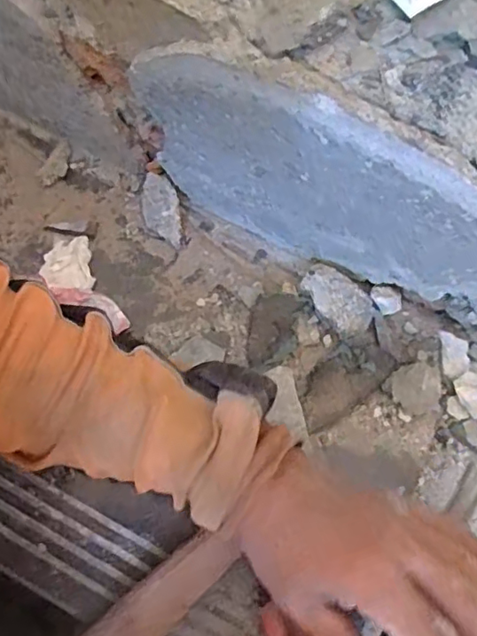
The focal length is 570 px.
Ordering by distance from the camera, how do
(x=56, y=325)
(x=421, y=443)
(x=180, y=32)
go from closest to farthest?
(x=180, y=32) < (x=56, y=325) < (x=421, y=443)

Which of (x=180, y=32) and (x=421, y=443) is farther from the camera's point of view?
(x=421, y=443)

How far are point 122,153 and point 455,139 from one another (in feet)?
0.815

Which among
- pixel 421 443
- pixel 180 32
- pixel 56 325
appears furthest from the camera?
pixel 421 443

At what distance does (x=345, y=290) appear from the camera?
0.410 meters

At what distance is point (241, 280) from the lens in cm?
43.6

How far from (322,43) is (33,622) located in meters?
0.523

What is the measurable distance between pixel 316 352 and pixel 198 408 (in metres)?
0.129

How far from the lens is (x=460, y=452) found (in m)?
0.408

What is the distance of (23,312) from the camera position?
33.5cm

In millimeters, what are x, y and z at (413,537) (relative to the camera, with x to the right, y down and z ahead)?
(83, 105, 284)

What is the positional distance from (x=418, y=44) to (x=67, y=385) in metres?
0.257

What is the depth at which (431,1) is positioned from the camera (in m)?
0.283

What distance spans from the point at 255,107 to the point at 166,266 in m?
0.160

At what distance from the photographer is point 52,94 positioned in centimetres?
41.2

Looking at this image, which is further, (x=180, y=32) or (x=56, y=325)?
(x=56, y=325)

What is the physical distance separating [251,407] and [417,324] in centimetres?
18.7

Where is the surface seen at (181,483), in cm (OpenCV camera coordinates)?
(-3.2, 8.8, 30.5)

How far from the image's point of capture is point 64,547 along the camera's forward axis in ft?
1.217

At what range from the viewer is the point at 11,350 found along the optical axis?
320mm

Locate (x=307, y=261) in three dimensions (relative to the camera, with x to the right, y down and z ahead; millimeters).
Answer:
(50, -44, 437)

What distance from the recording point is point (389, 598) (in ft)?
0.866
